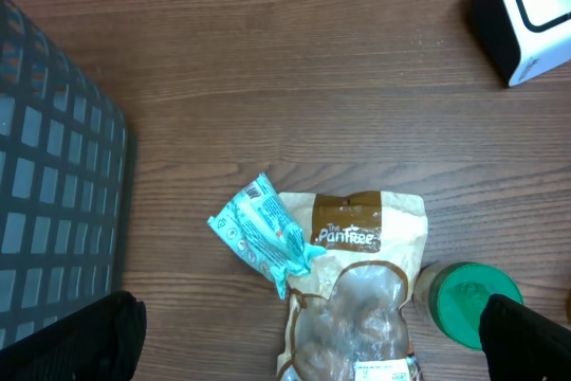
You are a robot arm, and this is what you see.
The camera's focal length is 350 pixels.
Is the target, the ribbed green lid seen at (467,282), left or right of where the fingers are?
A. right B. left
A
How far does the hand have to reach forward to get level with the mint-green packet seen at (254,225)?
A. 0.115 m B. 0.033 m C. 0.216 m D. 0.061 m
C
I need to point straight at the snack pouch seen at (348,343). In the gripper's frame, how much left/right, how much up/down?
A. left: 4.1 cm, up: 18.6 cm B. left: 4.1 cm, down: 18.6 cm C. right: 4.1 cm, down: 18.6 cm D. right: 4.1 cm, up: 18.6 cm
C
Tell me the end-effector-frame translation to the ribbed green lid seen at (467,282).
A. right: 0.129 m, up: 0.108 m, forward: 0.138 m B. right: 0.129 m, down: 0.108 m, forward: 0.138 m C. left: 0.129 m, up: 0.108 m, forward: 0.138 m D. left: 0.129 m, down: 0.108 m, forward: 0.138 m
B
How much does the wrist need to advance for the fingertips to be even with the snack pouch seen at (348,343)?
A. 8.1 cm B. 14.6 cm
B
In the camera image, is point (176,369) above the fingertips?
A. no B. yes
A
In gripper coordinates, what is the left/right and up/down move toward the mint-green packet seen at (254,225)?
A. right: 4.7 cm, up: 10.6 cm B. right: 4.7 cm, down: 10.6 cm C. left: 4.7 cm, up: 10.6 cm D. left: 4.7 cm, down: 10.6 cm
D
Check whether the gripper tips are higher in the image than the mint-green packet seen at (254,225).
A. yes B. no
B
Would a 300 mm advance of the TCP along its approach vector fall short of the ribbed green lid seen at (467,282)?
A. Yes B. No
B
